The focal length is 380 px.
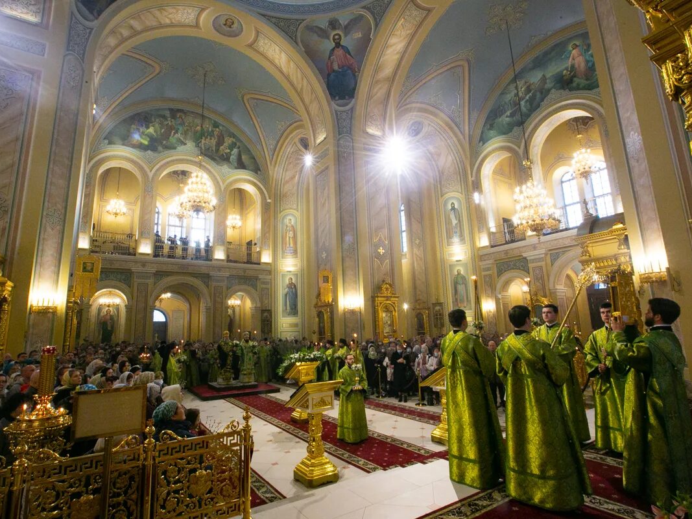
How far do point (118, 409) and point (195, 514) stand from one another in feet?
3.16

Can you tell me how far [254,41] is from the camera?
13.2m

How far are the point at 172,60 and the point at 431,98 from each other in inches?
422

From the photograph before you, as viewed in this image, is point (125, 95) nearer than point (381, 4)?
No

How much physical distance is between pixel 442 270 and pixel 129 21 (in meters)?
14.7

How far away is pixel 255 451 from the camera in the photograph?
5191 mm

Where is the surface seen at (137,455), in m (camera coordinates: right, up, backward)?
(-1.35, -1.26, -2.45)

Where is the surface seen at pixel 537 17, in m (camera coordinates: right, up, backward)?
(6.73, 8.51, -13.69)

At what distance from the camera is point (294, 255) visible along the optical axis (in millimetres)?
19272

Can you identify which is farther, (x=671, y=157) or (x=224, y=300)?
(x=224, y=300)

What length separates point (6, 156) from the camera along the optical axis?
733 cm

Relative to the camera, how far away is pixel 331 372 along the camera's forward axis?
8128 mm

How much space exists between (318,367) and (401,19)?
36.4 ft

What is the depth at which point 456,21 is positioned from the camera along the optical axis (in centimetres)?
1382

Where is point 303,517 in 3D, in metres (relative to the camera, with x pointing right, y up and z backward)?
(-0.34, -2.04, -3.04)

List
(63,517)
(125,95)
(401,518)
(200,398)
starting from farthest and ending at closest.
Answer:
(125,95), (200,398), (401,518), (63,517)

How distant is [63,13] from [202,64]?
288 inches

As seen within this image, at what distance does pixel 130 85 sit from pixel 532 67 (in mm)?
15817

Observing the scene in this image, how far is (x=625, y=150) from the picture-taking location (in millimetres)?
7766

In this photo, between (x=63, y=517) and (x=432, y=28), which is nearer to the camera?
(x=63, y=517)

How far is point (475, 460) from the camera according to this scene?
10.7 feet

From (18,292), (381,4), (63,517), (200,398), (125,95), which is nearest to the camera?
(63,517)

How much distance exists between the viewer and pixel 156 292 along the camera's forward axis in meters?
16.3
